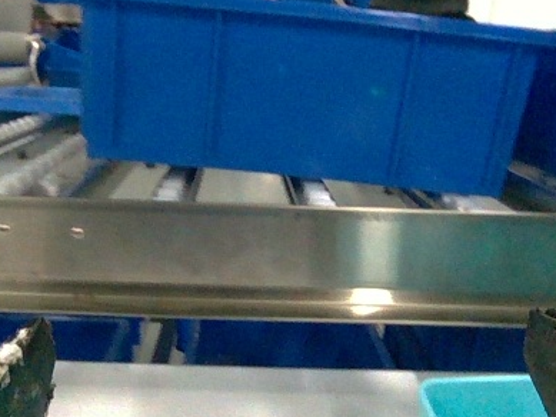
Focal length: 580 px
Which of the spot at (x=17, y=416) and the spot at (x=448, y=29) is at the front, depth-wise? Pretty sure it's the spot at (x=17, y=416).
How far back from the lens is the spot at (x=165, y=34)? The camera is 553 mm from the spot at (x=165, y=34).
How far would I have to move to get from the spot at (x=448, y=29) to the spot at (x=165, y=34) in a straight line? That's roughly 268 mm.
From where the camera is, is the spot at (x=448, y=413) the more distant one compared to the spot at (x=349, y=24)? Write 1 for yes and 0 for no. 0
Please tell me the depth of the spot at (x=133, y=137) as seen from the camera. Somewhere near 589 mm.
For this image, determine the depth of the spot at (x=438, y=116). I'd say 596 mm.
How far is the spot at (x=448, y=413) located from the spot at (x=133, y=137)? Just about 388 mm.
